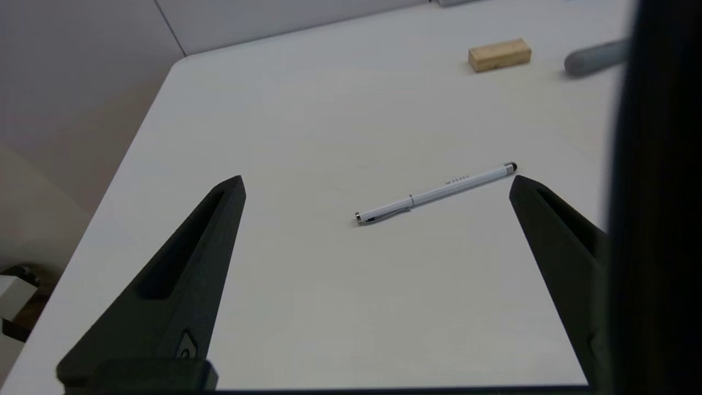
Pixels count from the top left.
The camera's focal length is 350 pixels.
Looking at this photo, what's the depth of the surface at (351, 17) (millimeters)?
Answer:
around 560 millimetres
How far are the pen at pixel (436, 193) and the surface at (351, 17) from each other (millimeters)?
Answer:
around 402 millimetres
Figure out whether the pen at pixel (436, 193) or the surface at (153, 302) is nearer the camera.
Answer:
the surface at (153, 302)
Could you work out the distance between the surface at (280, 340) and the surface at (109, 144) (millimeters)?
Answer:
around 653 millimetres
Give me the range from the camera to the surface at (382, 112). [millimeters]
Answer:
around 380 millimetres
Depth reading at the surface at (280, 340) (millimeters)?
Answer:
around 235 millimetres
